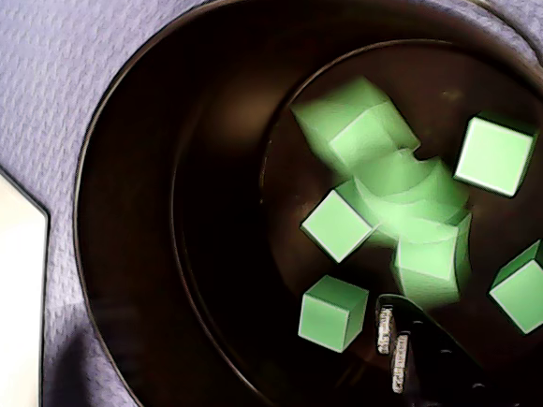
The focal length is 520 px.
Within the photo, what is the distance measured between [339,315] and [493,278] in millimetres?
61

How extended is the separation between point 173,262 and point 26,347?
0.183 metres

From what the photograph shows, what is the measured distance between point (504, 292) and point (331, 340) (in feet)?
0.227

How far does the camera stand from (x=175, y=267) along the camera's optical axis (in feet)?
0.672

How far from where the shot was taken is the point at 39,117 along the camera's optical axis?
26.3cm

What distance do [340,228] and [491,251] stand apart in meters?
0.058

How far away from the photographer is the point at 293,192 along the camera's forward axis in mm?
210

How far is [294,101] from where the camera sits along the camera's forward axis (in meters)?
0.196

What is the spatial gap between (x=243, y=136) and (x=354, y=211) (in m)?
0.053

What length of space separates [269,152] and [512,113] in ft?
0.324

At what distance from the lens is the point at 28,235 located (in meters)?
0.276

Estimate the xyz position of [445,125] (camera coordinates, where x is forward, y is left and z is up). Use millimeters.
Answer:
(171, -61, 28)

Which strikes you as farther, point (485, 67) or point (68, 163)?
point (68, 163)

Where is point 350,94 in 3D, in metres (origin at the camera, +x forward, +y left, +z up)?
(0.182, -0.028, 0.040)

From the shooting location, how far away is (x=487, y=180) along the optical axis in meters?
0.153

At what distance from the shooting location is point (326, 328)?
0.634ft

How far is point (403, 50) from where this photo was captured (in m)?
0.169

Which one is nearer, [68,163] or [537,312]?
[537,312]

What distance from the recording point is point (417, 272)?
179 mm

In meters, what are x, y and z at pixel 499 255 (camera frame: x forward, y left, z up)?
(0.175, -0.084, -0.020)
